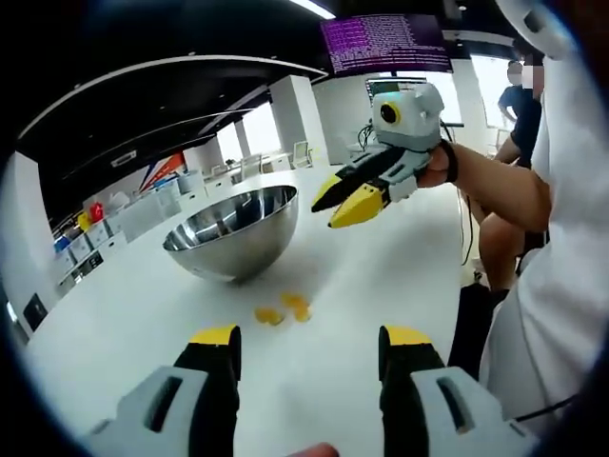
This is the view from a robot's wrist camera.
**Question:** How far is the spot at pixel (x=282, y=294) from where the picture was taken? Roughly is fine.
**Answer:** 222 mm

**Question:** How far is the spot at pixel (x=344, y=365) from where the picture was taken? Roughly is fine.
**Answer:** 129 mm

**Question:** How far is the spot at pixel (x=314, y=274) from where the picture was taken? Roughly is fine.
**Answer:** 242 mm

